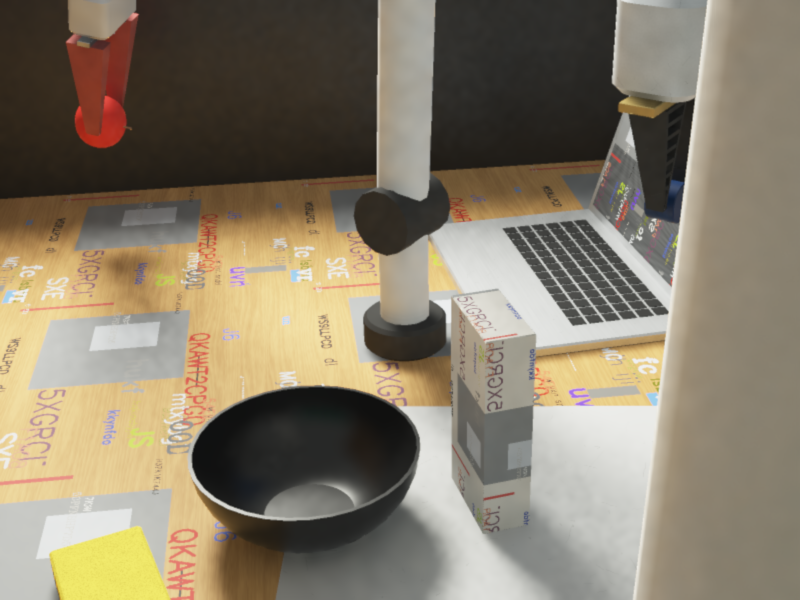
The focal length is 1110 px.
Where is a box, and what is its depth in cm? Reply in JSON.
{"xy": [492, 408], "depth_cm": 84.0}
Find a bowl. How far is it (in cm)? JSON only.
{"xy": [305, 466], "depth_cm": 96.5}
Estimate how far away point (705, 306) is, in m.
0.358
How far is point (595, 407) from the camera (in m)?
1.056
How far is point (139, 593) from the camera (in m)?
0.802
